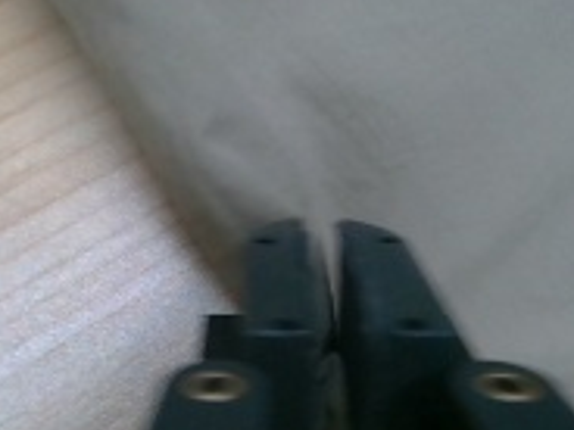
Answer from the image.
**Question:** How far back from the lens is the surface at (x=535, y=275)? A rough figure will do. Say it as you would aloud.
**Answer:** Twelve centimetres

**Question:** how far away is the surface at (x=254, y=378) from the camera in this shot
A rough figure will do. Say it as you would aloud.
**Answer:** Seven centimetres

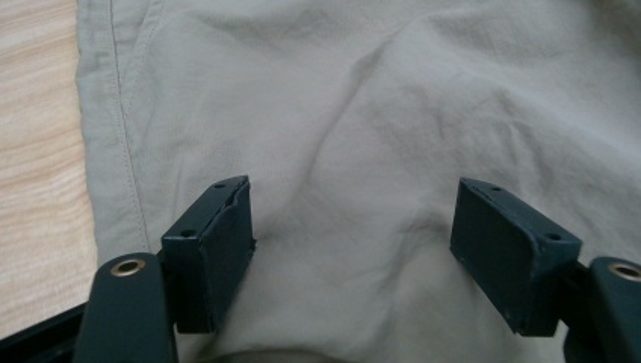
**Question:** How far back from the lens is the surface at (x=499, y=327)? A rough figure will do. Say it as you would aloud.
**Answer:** Nine centimetres

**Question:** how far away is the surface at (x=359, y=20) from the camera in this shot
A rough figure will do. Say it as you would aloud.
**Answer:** Fifteen centimetres

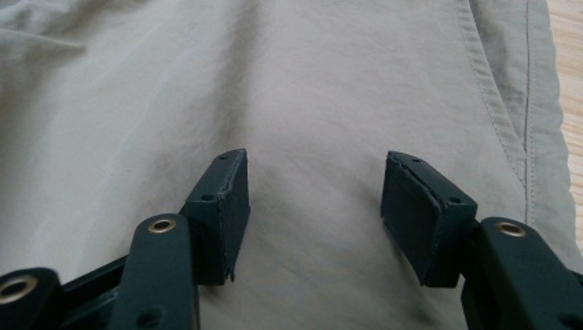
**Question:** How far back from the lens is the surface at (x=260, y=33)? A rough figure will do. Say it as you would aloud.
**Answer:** Eighteen centimetres

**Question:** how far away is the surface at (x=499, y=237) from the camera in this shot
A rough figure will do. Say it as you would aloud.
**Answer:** Six centimetres

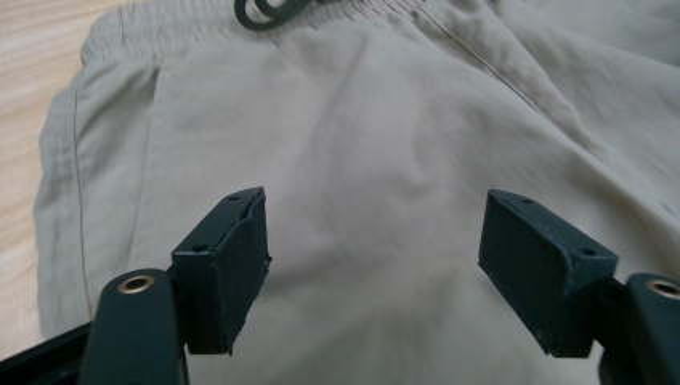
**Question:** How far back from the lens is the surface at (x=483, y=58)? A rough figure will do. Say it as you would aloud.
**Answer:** Twenty centimetres

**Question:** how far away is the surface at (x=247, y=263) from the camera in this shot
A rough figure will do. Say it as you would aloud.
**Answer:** Eight centimetres

